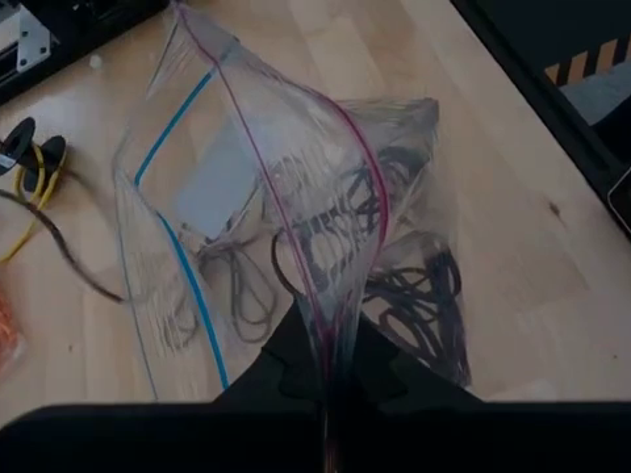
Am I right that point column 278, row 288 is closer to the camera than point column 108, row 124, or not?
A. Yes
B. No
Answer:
A
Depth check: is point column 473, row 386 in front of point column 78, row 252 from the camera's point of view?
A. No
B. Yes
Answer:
B
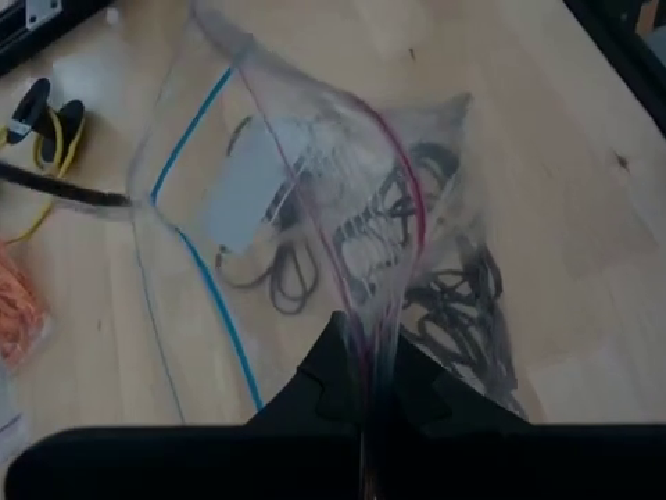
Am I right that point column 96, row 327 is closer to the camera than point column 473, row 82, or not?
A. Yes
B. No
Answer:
B
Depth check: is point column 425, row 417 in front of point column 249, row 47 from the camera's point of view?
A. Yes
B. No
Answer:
A
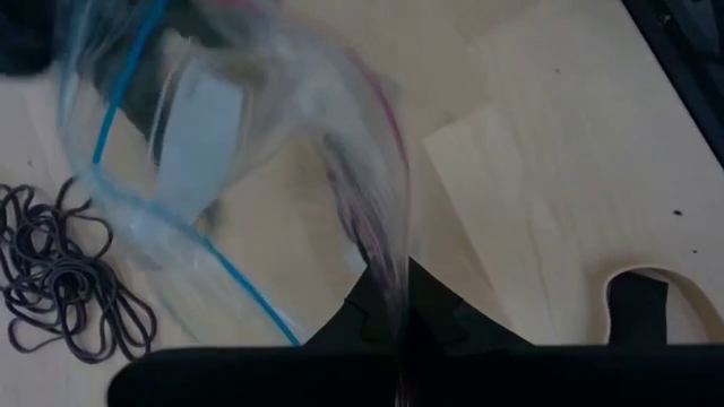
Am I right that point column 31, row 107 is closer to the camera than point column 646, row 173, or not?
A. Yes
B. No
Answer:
B
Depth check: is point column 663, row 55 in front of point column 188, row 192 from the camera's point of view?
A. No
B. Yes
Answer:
B
